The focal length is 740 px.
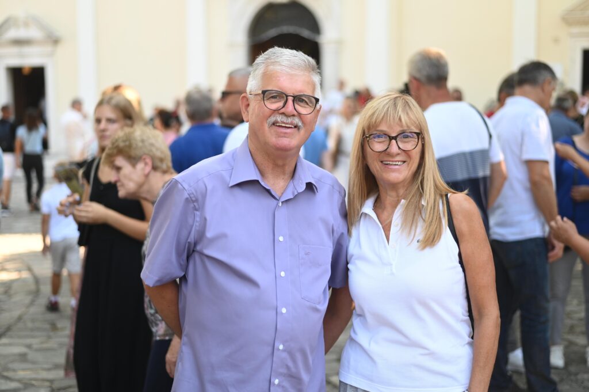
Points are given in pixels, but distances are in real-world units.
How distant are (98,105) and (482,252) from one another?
9.33 ft

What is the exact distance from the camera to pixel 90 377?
13.3ft

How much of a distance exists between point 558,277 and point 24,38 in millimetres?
19512

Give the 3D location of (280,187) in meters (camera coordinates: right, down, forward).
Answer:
(-0.05, -0.03, 2.60)

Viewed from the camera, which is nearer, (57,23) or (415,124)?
(415,124)

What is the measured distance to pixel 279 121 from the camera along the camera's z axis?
2.50 m

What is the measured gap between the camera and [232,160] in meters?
2.59

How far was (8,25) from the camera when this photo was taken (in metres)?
21.5

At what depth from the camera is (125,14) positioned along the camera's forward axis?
68.2ft

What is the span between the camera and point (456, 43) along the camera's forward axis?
18.6m

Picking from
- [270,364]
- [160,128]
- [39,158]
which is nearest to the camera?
[270,364]

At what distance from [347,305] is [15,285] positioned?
649 cm

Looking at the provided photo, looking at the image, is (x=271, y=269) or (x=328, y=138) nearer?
(x=271, y=269)

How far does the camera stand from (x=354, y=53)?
19734 mm

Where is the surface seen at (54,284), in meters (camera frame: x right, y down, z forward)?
(-2.34, 0.86, 7.20)

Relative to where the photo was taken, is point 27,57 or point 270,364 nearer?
point 270,364

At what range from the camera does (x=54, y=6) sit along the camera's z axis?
21250 millimetres

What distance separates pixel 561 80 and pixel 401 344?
51.7ft

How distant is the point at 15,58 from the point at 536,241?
20473mm

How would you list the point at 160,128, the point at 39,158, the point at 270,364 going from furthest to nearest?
the point at 39,158 > the point at 160,128 > the point at 270,364

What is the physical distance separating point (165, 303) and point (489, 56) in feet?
55.7

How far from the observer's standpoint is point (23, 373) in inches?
215

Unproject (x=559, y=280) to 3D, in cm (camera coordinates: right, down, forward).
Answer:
(196, 62, 543)
